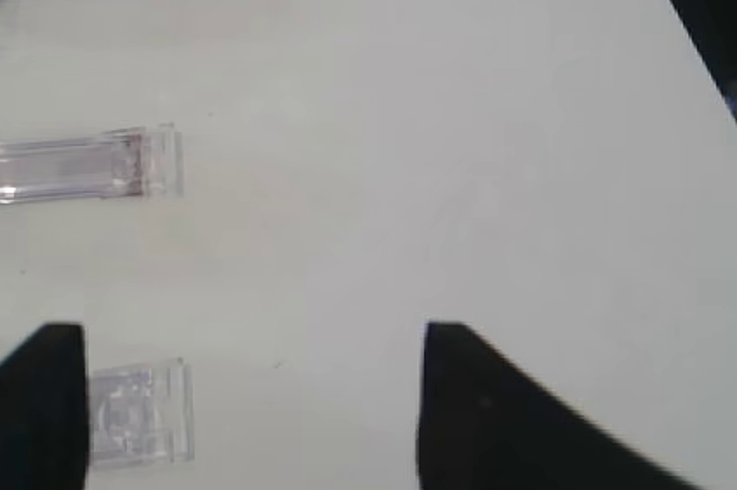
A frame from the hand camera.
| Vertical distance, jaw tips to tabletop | 196mm |
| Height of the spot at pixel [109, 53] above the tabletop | 0mm |
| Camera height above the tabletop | 309mm |
